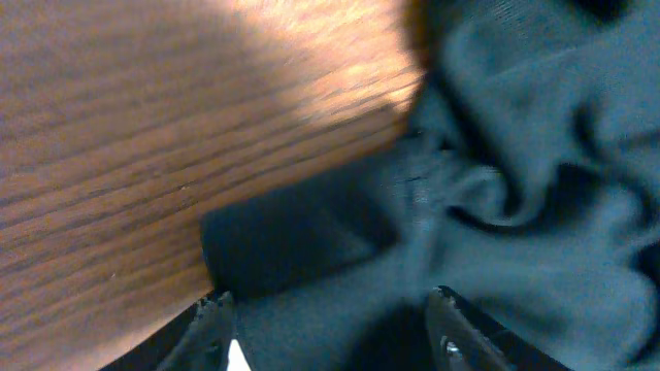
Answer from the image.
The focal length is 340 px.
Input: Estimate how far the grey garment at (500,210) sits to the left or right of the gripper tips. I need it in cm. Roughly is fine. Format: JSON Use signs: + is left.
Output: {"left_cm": -7}
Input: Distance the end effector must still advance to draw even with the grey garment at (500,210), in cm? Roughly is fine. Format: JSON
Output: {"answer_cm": 5}
